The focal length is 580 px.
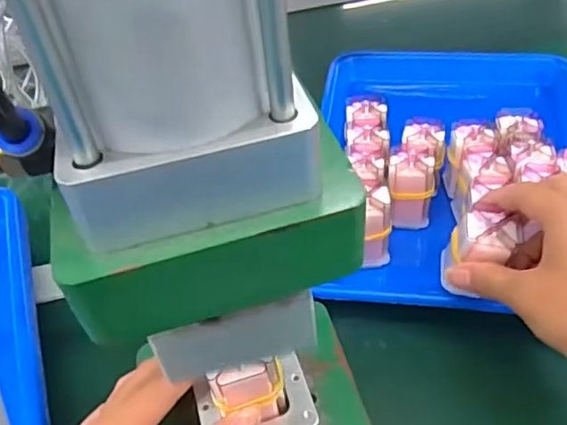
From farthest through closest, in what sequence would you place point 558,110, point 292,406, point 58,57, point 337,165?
point 558,110
point 292,406
point 337,165
point 58,57

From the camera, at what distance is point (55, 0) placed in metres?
0.132

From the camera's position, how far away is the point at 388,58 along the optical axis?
2.071 ft

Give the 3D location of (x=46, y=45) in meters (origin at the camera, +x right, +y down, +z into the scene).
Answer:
(-0.056, -0.039, 0.136)

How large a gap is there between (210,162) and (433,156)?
32.6cm

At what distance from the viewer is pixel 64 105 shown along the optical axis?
14.7 cm

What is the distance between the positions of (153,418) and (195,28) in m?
0.213

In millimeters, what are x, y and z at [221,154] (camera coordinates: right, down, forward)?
(-17, -16, 160)

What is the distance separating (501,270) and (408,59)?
1.154 ft

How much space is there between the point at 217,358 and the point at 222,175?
4.44 inches

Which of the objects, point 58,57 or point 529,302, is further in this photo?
point 529,302

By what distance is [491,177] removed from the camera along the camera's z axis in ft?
1.415

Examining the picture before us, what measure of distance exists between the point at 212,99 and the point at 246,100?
12mm

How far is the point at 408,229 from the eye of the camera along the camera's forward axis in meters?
0.479

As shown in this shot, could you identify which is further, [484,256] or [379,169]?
[379,169]

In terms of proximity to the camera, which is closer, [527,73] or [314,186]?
[314,186]

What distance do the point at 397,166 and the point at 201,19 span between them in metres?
0.327

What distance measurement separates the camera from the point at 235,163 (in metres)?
0.164

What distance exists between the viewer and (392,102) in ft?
2.100

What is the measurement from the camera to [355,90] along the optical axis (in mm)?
635

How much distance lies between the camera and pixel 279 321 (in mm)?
265

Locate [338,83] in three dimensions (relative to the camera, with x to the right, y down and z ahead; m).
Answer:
(0.060, -0.140, 0.631)

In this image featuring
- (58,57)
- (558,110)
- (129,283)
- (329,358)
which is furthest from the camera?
(558,110)
